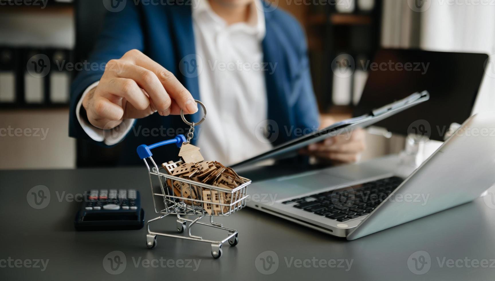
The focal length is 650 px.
Prompt: Is the shirt cuff near x=101, y=133 further away from the camera than the black calculator near x=110, y=210? (yes/no)
Response: yes

Prompt: So how far away from us is the wire cart basket near x=187, y=203 in this picture in mm? Answer in a sentence.
Response: The distance between the lens and the wire cart basket near x=187, y=203 is 693 millimeters.

Prompt: How much greater is the camera distance to pixel x=380, y=68 than to pixel x=112, y=84 in mm? Answer in a sentence.
Response: Along the depth axis, pixel x=380, y=68 lies beyond pixel x=112, y=84 by 363 millimeters.

Prompt: whats closer to the camera pixel x=181, y=171 or the laptop keyboard near x=348, y=199
Answer in a sentence.
Response: In the comparison between pixel x=181, y=171 and the laptop keyboard near x=348, y=199, the closer to the camera is pixel x=181, y=171.

Prompt: distance from camera to the clipboard near x=340, y=128 in mm? Answer in a sentence.
Response: From the look of it, the clipboard near x=340, y=128 is 813 millimeters from the camera.

Prompt: Work out how far pixel x=82, y=232 is from the camera's viewpoint. In mm, please. Answer in a sentence.
Response: In camera coordinates, pixel x=82, y=232 has a depth of 742 millimeters.

Prompt: What is the Euclidean distance between the laptop keyboard near x=348, y=199 and the wire cart basket near x=187, y=203 in mm? Answer in a sentence.
Response: The wire cart basket near x=187, y=203 lies at a distance from the laptop keyboard near x=348, y=199 of about 239 millimeters.

